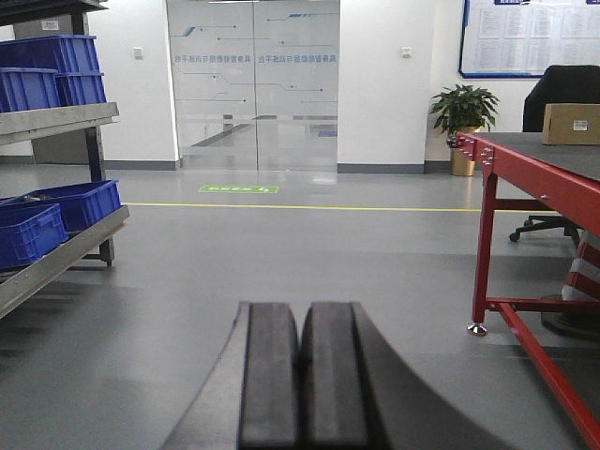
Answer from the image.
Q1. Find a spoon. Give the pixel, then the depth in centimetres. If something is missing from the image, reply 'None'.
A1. None

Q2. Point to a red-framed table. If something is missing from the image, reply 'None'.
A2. (526,159)

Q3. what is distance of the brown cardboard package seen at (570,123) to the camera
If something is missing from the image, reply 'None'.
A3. 170 cm

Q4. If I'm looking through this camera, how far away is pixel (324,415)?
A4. 8 cm

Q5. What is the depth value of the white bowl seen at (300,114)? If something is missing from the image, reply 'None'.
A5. None

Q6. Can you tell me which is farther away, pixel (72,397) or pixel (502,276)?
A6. pixel (502,276)

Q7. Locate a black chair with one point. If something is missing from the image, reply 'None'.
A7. (562,84)

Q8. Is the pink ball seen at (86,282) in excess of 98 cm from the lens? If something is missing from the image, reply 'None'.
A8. None

